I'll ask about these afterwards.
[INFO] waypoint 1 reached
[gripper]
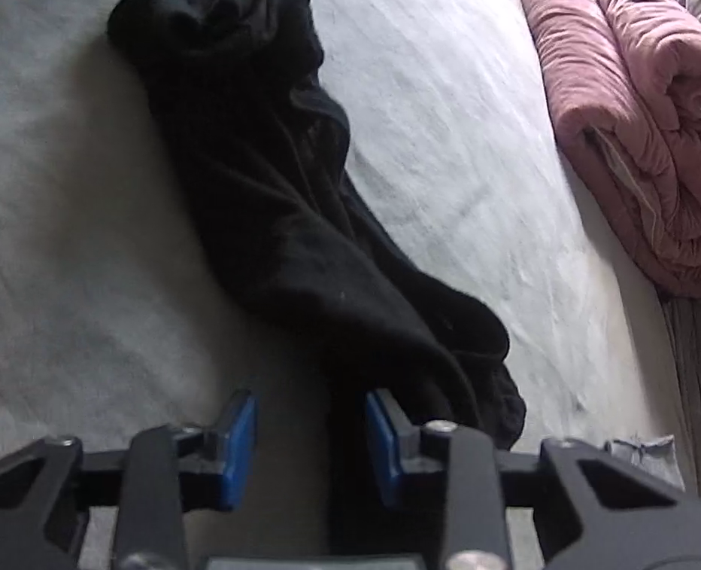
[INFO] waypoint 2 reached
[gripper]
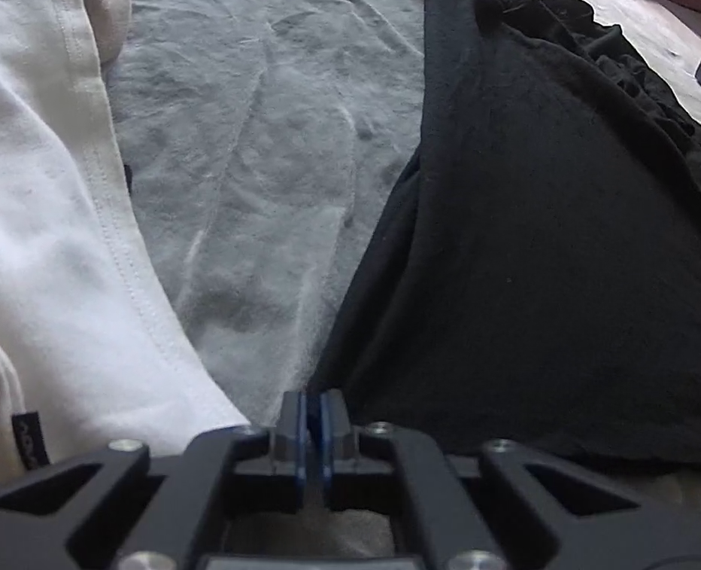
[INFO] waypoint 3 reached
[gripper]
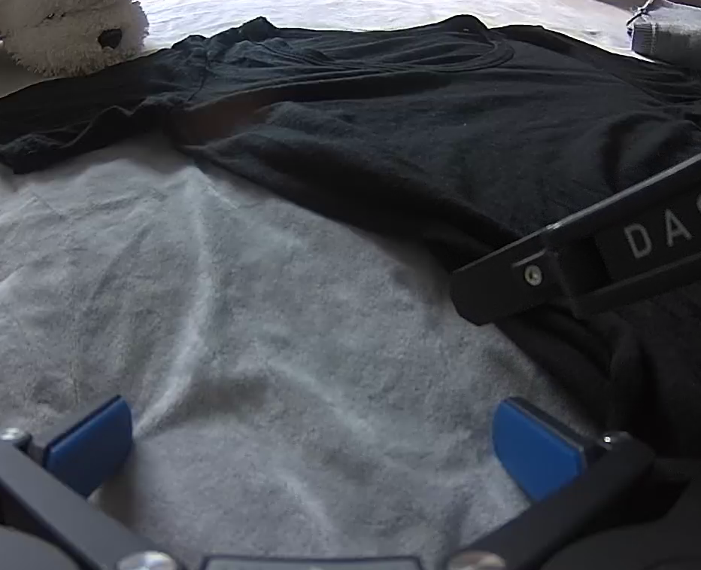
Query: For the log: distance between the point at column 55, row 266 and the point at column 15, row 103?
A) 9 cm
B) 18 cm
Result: B
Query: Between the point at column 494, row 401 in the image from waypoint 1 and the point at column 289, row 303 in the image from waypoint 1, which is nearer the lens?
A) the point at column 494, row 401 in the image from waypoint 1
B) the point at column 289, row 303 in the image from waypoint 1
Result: B
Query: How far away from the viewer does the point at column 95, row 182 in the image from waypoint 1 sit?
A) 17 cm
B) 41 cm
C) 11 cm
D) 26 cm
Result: A
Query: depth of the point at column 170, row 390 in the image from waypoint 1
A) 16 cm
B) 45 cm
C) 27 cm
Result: A
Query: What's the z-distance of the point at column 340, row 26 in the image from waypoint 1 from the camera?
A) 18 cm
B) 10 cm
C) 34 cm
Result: C
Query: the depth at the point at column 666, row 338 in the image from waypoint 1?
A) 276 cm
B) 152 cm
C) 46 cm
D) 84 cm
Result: D
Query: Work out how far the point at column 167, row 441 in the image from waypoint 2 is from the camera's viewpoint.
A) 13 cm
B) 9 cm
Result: A
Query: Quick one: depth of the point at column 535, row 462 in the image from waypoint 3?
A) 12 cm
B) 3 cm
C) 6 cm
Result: A
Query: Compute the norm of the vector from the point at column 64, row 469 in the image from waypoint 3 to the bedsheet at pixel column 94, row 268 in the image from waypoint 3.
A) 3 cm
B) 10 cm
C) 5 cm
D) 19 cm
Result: B
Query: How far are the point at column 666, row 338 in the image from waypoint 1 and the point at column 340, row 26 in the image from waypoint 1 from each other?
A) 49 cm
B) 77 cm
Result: B
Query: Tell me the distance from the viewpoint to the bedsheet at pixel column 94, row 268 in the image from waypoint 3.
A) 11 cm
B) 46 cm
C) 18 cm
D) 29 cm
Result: C
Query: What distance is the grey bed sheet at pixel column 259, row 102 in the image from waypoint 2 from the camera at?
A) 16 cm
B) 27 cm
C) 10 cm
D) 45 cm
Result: B
